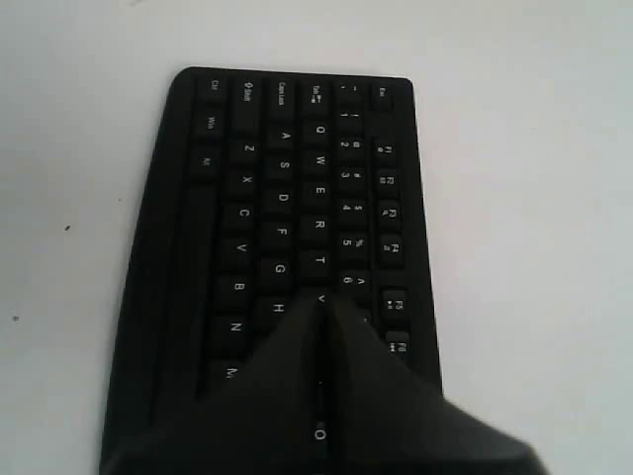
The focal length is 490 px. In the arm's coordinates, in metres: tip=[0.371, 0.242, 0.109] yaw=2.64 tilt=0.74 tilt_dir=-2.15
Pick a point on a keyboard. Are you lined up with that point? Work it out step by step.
Keyboard: at (284, 185)
Where the gripper would land if lowered straight down: (294, 380)
Gap right in the picture ≈ -0.008 m
Gap up in the picture ≈ 0.094 m
Picture right, in the arm's axes = (cos(yaw), sin(yaw)) = (cos(2.64), sin(2.64)) = (-0.877, 0.481)
Picture up, in the arm's axes = (-sin(yaw), cos(yaw)) = (-0.481, -0.877)
Move = gap right × picture right + gap up × picture up = -0.008 × (-0.877, 0.481) + 0.094 × (-0.481, -0.877) = (-0.038, -0.086) m
Target = tip + move = (0.371, 0.242) + (-0.038, -0.086) = (0.333, 0.156) m
Length of the move = √((-0.038)² + (-0.086)²) = 0.094 m
Lined up (within 0.02 m)? 0.094 ≥ 0.02, so no
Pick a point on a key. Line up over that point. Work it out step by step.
Key: at (247, 88)
Where the gripper would land if lowered straight down: (294, 380)
Gap right in the picture ≈ -0.030 m
Gap up in the picture ≈ 0.152 m
Picture right, in the arm's axes = (cos(yaw), sin(yaw)) = (cos(2.64), sin(2.64)) = (-0.877, 0.481)
Picture up, in the arm's axes = (-sin(yaw), cos(yaw)) = (-0.481, -0.877)
Move = gap right × picture right + gap up × picture up = -0.030 × (-0.877, 0.481) + 0.152 × (-0.481, -0.877) = (-0.047, -0.148) m
Target = tip + move = (0.371, 0.242) + (-0.047, -0.148) = (0.324, 0.094) m
Length of the move = √((-0.047)² + (-0.148)²) = 0.155 m
Lined up before moving (within 0.02 m)? 0.155 ≥ 0.02, so no
